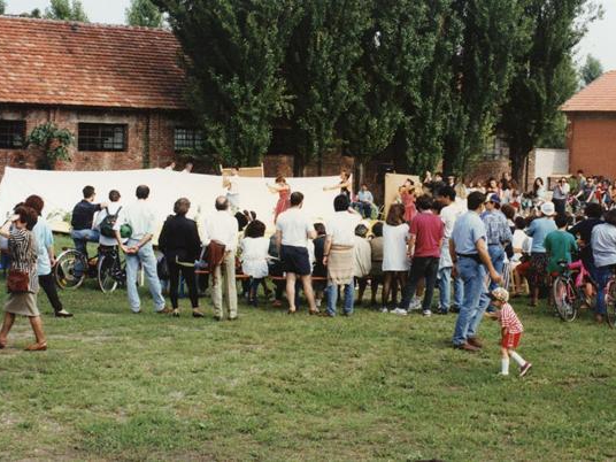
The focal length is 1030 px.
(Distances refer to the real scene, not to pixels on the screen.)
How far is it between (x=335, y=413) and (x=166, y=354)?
3.01 metres

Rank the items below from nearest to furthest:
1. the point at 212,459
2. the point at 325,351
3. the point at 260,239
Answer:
the point at 212,459, the point at 325,351, the point at 260,239

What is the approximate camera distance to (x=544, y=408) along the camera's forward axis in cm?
1001

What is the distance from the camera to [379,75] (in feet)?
111

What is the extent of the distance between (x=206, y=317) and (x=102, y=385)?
434 centimetres

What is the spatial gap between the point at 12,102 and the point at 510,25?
55.3 ft

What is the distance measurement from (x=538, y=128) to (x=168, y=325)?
90.5ft

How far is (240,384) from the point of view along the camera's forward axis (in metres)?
10.7

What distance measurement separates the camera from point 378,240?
1599 cm

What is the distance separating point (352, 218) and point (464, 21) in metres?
23.0

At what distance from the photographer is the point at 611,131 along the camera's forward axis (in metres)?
53.5

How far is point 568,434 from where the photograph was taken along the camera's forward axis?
29.9ft

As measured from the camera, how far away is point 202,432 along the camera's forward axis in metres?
8.88

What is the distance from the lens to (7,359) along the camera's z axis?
1148 cm

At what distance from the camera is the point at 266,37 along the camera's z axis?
1216 inches

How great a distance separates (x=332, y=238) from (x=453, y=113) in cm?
2161

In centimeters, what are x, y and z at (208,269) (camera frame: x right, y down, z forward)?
(-152, 59, 1566)

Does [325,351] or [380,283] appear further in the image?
[380,283]

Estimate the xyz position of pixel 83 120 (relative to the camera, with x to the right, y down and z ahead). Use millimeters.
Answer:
(-7296, -3601, 33256)

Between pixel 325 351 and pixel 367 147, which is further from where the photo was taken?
pixel 367 147

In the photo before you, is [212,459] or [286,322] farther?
[286,322]

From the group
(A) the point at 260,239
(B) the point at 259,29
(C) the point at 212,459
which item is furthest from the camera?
(B) the point at 259,29

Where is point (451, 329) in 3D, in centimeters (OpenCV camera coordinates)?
(199, 137, 1429)
